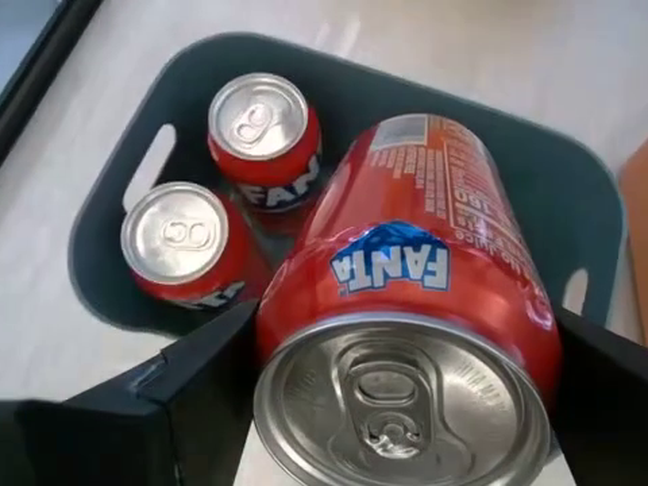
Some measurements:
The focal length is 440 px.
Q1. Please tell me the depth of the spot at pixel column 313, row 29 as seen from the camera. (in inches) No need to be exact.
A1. Close to 17 in.

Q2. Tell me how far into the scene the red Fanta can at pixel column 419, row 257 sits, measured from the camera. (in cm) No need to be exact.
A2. Estimated at 8 cm.

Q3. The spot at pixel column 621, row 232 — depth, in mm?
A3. That's 226 mm.

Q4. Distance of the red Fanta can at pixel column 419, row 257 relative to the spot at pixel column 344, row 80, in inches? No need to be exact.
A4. ~8 in

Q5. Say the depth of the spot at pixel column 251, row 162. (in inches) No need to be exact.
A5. The depth is 9 in.

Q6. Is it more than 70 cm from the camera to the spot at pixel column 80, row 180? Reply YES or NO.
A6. NO.

